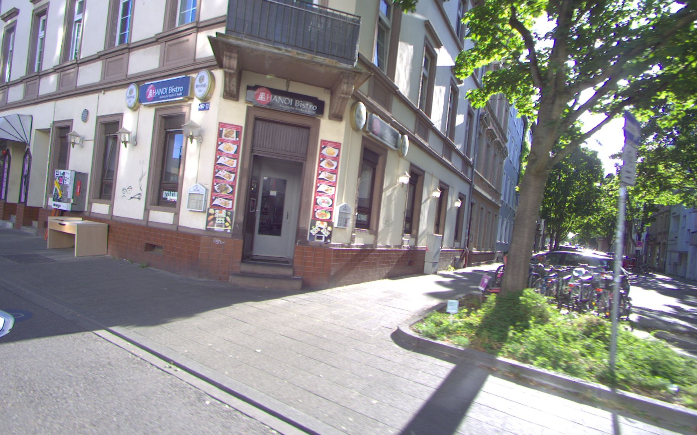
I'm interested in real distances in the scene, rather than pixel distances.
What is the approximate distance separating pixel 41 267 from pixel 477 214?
1875 cm

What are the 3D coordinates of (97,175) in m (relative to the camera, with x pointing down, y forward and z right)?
(-1.34, 9.59, -6.76)

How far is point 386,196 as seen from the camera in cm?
988

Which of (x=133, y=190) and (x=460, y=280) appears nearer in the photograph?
(x=133, y=190)

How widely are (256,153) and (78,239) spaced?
4736mm

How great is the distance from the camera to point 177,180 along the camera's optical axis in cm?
871

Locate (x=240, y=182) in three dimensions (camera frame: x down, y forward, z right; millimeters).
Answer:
(-862, 7218, -2202)

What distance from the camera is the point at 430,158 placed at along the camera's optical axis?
12604mm

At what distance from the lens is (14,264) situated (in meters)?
7.15

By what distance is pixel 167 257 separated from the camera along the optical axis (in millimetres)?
7543

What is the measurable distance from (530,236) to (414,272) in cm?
604

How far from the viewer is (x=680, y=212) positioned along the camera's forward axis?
39.4 m

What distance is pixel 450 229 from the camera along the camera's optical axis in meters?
15.7

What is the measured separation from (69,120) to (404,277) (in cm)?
1085

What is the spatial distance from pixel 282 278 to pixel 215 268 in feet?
4.36

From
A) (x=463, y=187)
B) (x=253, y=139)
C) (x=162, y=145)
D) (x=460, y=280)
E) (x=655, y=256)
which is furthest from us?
(x=655, y=256)

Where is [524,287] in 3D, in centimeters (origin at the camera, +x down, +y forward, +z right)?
(100, 616, 300)

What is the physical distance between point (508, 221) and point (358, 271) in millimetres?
26366

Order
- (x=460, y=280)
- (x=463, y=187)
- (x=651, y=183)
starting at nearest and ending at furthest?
(x=460, y=280)
(x=463, y=187)
(x=651, y=183)

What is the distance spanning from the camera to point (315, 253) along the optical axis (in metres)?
7.54

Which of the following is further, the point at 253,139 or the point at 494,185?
the point at 494,185

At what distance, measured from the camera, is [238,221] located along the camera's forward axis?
722 centimetres

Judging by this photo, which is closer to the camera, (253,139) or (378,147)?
(253,139)
